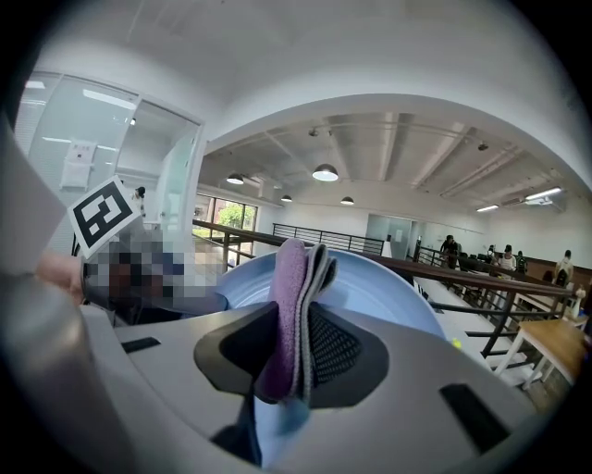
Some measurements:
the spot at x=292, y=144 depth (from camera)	3.96 m
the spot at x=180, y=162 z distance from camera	1.45 m
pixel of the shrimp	No shrimp in this image
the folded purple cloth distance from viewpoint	0.11 m
